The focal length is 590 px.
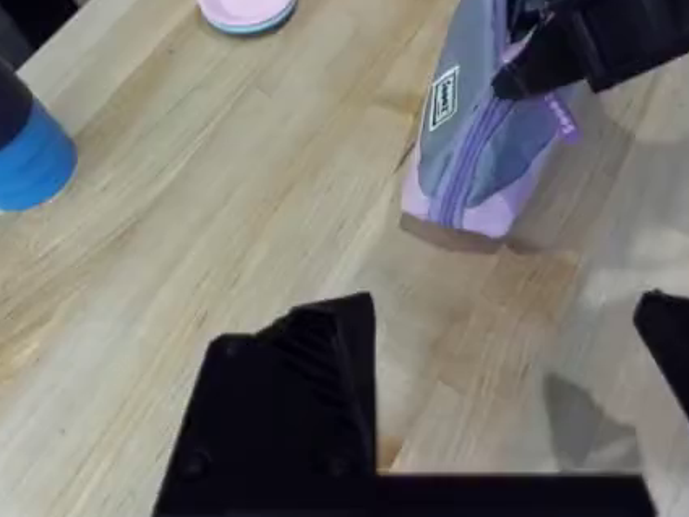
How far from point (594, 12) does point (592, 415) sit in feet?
0.73

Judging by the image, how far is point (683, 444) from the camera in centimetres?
31.6

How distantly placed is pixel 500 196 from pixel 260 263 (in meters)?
0.16

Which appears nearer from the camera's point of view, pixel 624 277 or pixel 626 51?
pixel 626 51

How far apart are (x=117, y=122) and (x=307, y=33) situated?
0.535 feet

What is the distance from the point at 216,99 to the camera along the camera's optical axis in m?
0.46

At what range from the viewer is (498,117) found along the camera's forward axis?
30.8cm

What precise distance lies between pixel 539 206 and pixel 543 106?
94mm

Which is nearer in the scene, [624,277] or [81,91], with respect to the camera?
[624,277]

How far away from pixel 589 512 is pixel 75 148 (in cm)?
44.7

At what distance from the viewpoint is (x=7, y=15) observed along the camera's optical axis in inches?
55.16

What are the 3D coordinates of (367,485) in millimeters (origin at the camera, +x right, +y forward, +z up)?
(4, 97, -37)

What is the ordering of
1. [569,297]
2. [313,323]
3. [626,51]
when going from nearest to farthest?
[313,323], [626,51], [569,297]

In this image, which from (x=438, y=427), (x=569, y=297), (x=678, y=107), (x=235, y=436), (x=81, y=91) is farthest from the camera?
(x=81, y=91)

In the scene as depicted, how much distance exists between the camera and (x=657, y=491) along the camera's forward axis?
308 millimetres

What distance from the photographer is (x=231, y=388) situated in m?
0.13

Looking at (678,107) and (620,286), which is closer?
(620,286)

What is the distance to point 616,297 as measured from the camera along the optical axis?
357 millimetres

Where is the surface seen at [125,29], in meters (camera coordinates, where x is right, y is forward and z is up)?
(-0.180, 0.499, 0.189)

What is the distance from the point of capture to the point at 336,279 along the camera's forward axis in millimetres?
380

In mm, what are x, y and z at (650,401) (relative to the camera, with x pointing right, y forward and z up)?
(175, 328, -81)

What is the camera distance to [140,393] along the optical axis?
14.15 inches

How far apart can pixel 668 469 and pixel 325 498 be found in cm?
29.1
